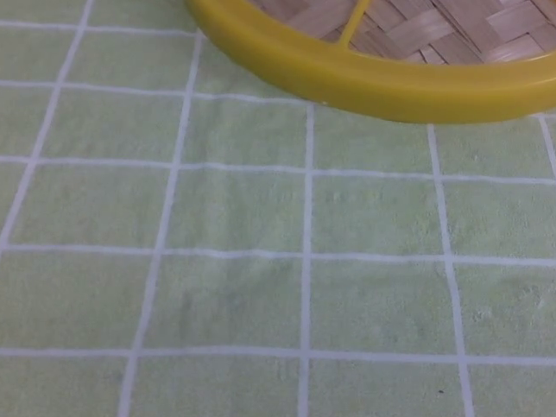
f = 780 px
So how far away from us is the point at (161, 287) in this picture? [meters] 0.244 m
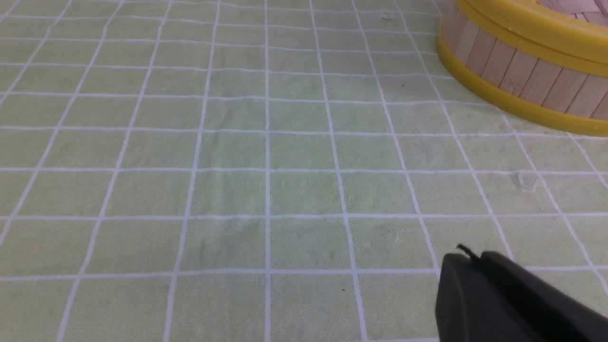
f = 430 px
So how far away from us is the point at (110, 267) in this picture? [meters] 0.222 m
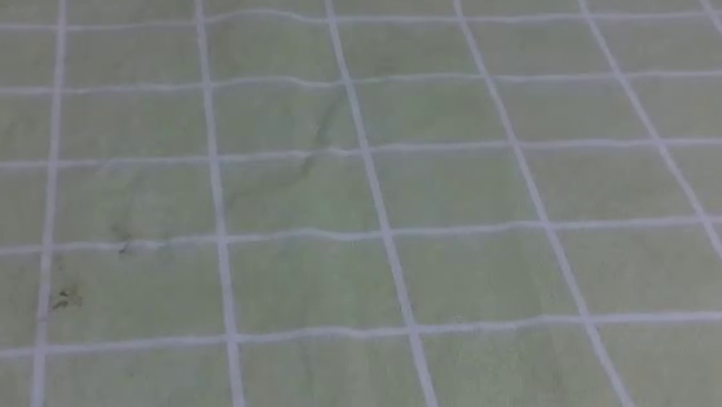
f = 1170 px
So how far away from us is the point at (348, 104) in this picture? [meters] 0.387 m
